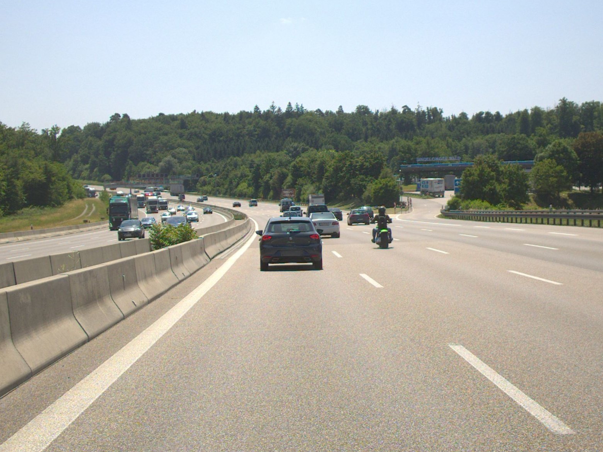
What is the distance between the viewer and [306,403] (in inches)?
449

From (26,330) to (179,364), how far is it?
2430 mm

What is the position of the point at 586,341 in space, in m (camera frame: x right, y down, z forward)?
(3.59, 1.45, 16.69)

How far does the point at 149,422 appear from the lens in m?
10.4

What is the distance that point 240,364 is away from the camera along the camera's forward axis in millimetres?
14502

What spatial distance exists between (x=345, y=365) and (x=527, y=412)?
3786 millimetres

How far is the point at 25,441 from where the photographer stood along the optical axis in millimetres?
9601

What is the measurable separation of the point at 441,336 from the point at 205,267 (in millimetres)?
19738

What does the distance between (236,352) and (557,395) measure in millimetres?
4986

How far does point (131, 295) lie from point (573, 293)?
1017 cm

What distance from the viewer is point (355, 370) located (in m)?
13.9

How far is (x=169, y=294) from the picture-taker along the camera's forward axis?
25.2 meters

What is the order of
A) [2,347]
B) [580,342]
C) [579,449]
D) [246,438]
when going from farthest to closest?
1. [580,342]
2. [2,347]
3. [246,438]
4. [579,449]

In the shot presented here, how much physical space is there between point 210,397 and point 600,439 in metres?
3.78

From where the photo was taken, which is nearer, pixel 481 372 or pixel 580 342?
pixel 481 372

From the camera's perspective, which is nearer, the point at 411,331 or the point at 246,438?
the point at 246,438

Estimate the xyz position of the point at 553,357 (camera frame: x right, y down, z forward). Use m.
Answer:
(2.85, 1.47, 14.98)

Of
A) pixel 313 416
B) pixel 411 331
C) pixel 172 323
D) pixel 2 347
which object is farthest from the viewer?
pixel 172 323

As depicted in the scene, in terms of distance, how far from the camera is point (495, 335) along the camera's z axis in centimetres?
1757

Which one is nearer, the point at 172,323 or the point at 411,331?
the point at 411,331

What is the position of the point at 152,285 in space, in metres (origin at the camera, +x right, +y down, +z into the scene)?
(-2.64, 1.05, 23.43)

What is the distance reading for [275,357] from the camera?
15.2m

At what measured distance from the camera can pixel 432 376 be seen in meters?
13.3
